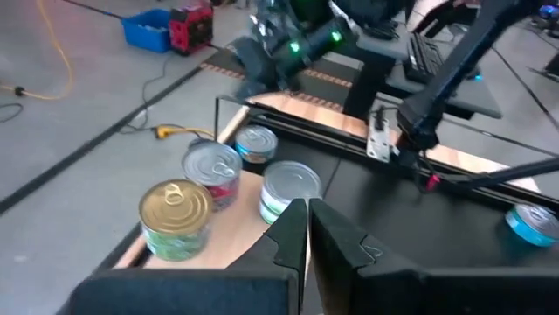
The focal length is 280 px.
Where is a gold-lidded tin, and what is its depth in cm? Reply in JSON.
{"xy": [177, 201], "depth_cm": 34.7}
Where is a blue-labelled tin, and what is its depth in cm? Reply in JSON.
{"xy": [257, 139], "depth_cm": 58.9}
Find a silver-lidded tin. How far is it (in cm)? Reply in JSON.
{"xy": [212, 162], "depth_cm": 40.9}
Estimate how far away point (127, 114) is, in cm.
184.9
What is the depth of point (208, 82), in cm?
230.9
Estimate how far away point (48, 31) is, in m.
2.434
